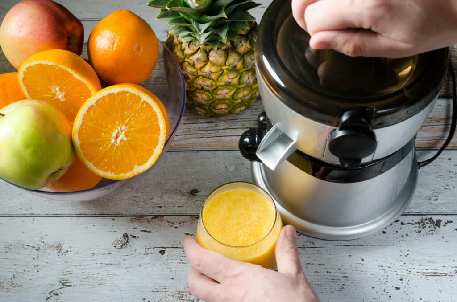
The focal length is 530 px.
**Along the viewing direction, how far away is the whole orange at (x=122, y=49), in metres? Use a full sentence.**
The whole orange at (x=122, y=49) appears at a camera distance of 0.531 metres.

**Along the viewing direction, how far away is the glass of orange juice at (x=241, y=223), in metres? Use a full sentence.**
The glass of orange juice at (x=241, y=223) appears at a camera distance of 0.519 metres.

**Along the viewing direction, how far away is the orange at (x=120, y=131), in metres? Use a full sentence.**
The orange at (x=120, y=131) appears at a camera distance of 0.505 metres.

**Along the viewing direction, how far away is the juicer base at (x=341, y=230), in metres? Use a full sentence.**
The juicer base at (x=341, y=230) appears at a camera distance of 0.539 metres.

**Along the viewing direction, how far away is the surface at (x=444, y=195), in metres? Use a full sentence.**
The surface at (x=444, y=195) appears at a camera distance of 0.576 metres.

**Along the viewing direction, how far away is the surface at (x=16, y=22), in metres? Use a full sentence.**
The surface at (x=16, y=22) appears at a camera distance of 0.547 metres.

